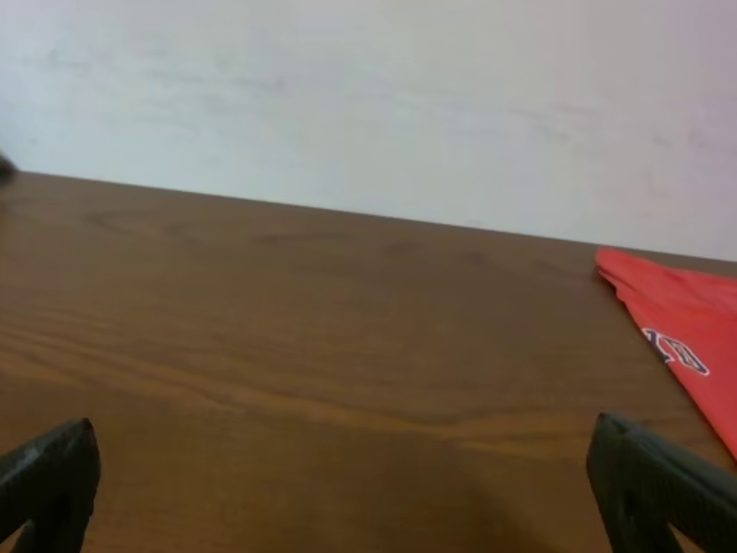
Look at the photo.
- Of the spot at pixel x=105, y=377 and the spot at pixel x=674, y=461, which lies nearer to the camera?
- the spot at pixel x=674, y=461
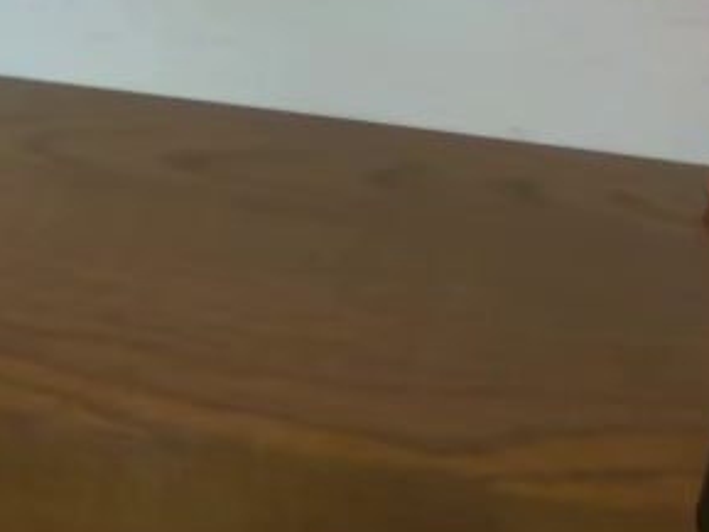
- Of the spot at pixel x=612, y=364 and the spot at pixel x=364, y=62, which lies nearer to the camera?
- the spot at pixel x=612, y=364
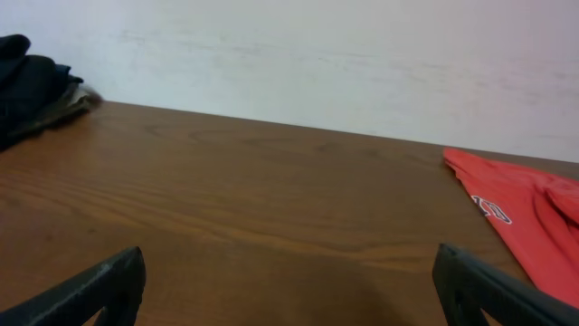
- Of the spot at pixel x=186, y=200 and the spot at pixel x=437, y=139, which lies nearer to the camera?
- the spot at pixel x=186, y=200
